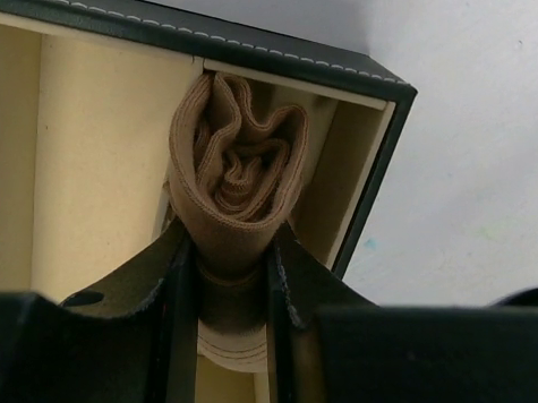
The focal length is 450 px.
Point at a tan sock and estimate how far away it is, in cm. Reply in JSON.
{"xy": [236, 166], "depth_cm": 12.0}
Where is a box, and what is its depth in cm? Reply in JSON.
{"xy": [74, 75], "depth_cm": 16.5}
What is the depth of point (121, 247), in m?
0.200
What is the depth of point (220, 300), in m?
0.118
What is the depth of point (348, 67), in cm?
13.2
